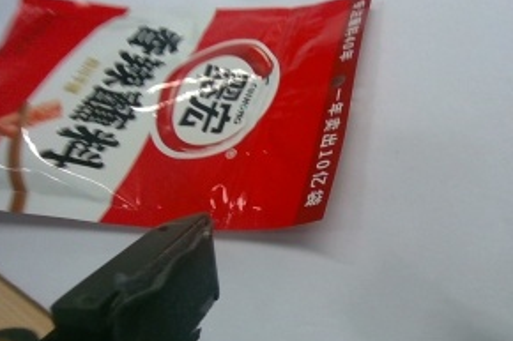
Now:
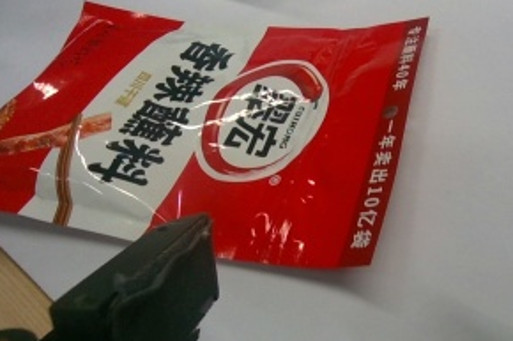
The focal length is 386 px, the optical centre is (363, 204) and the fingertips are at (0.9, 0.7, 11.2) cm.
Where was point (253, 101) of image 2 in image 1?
[205, 81]
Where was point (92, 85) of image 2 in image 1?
[38, 74]
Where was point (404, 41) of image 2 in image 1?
[349, 15]
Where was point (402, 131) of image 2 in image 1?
[349, 98]
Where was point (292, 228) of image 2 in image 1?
[249, 196]
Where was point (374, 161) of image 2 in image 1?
[324, 128]
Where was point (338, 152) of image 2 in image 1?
[290, 123]
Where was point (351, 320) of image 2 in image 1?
[308, 273]
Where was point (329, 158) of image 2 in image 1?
[282, 128]
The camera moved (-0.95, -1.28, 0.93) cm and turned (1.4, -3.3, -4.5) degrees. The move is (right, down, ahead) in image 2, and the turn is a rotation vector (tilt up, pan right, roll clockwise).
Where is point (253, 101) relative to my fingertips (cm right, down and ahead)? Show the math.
Match in image 1: (205, 81)
Lens distortion: small
With the camera's turn undone = (205, 81) rotated by (-1.4, 3.3, 4.5) degrees = (241, 83)
Shift in y = 83 - 101 = -18 px
Pixels from centre = 83 - 204 = -121 px
Depth = (focal length * move down - pixels from centre * move ahead) / shift = (386 * (-1.28) - (-121) * 0.93) / (-18) = (-494.08 - (-112.53)) / (-18) = -381.55 / (-18) = 21.2 cm
Right of the camera = (x - centre x) * depth / focal length = (253 - 363) * 21.2 / 386 = -6.0 cm
Down from the camera = (y - centre y) * depth / focal length = (101 - 204) * 21.2 / 386 = -5.7 cm
Offset = (right, down, depth) - fingertips = (-6.0, -5.7, 21.2) - (0.9, 0.7, 11.2) = (-6.9, -6.4, 10.0) cm
Between the fingers? no
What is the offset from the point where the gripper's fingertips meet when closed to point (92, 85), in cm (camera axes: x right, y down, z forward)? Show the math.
Match in image 1: (38, 74)
Lens distortion: small
With the camera's turn undone = (38, 74) rotated by (-1.4, 3.3, 4.5) degrees = (87, 67)
Shift in y = 67 - 85 = -18 px
Pixels from centre = 67 - 204 = -137 px
Depth = (focal length * move down - pixels from centre * move ahead) / shift = (386 * (-1.28) - (-137) * 0.93) / (-18) = (-494.08 - (-127.41)) / (-18) = -366.67 / (-18) = 20.4 cm
Right of the camera ≈ -14.5 cm
Down from the camera ≈ -6.4 cm
Offset = (right, down, depth) - fingertips = (-14.5, -6.4, 20.4) - (0.9, 0.7, 11.2) = (-15.4, -7.1, 9.2) cm
Between the fingers? no
